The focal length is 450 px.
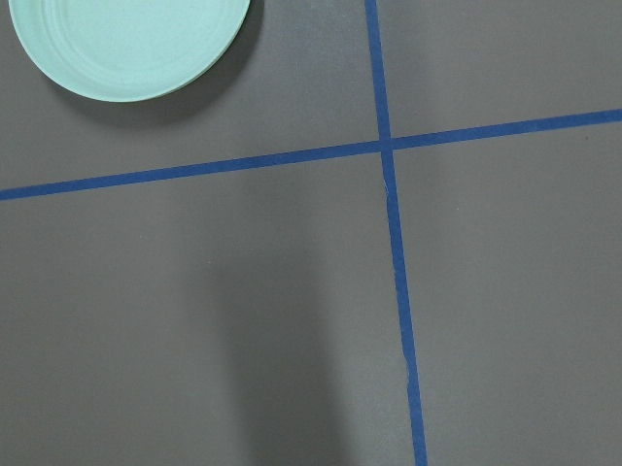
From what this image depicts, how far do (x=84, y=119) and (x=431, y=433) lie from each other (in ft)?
1.40

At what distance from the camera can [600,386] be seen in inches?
14.63

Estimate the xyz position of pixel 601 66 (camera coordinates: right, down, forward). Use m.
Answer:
(0.246, -0.140, 0.379)

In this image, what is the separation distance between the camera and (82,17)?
42.5cm

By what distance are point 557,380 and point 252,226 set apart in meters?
0.29

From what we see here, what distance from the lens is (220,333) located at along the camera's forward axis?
0.41 metres

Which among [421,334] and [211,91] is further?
[211,91]

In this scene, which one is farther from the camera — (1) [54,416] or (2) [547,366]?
(1) [54,416]

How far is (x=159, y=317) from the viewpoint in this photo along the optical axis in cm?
41.3

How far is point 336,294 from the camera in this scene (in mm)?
397

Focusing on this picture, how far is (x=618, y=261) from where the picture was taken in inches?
14.68

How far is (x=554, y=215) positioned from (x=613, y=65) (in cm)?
13.6

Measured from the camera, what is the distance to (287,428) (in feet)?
1.30

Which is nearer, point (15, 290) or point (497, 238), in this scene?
point (497, 238)

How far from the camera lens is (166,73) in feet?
1.35

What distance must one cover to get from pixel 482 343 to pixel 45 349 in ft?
1.31

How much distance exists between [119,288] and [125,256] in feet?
0.10

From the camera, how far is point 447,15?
1.291 ft

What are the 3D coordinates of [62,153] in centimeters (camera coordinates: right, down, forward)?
(-23.7, -7.4, 42.8)

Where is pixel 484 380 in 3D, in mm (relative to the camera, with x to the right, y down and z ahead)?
(148, 127, 382)

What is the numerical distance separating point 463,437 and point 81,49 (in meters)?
0.49
